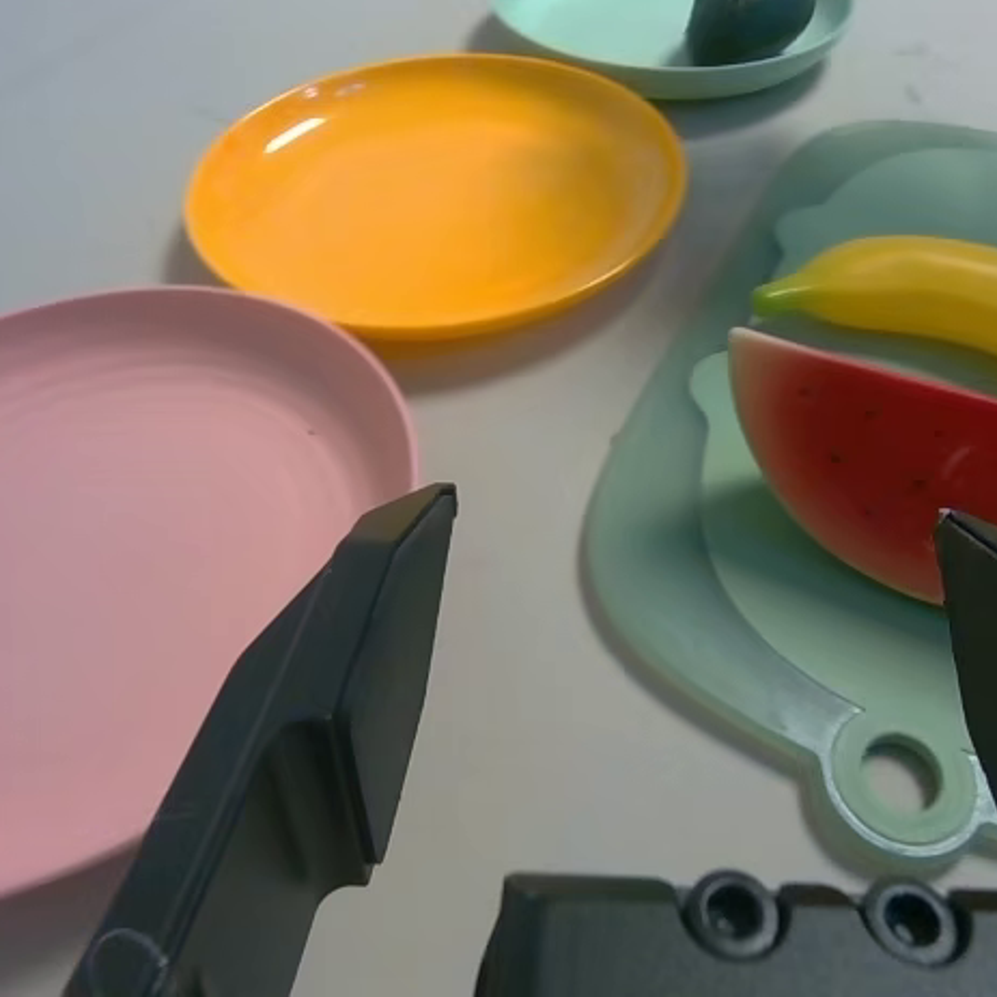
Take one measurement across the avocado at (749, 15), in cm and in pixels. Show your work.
Physical size ~ 6.4 cm
Endpoints: (692, 15), (810, 15)
Size in pixels = 810 - 692 = 118 px
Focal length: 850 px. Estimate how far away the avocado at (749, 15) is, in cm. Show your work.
Distance from the camera = focal length * physical size / size in pixels = 850 * 6.4 / 118 = 46.1 cm
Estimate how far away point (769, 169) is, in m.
0.387
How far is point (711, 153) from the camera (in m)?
0.396
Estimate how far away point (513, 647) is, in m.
0.231
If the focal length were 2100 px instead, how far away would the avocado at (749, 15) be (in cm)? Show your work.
Distance from the camera = focal length * physical size / size in pixels = 2100 * 6.4 / 118 = 113.9 cm
